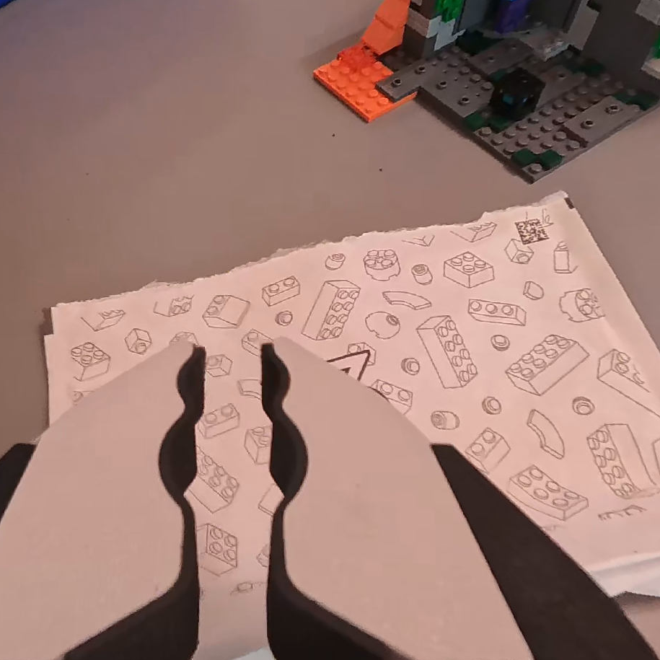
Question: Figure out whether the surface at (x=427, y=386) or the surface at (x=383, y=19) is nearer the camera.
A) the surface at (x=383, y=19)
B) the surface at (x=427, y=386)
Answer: B

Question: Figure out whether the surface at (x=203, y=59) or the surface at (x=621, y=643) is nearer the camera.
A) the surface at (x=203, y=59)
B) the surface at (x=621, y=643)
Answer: B

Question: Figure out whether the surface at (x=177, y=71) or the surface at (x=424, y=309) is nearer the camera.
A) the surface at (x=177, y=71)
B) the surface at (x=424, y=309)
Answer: B

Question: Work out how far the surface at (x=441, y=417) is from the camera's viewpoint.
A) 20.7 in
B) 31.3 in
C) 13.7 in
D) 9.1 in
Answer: D

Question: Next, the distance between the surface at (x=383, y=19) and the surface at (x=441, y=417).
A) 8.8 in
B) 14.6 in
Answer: A

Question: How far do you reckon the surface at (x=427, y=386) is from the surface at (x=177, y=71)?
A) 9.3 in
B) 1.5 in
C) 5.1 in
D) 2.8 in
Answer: A

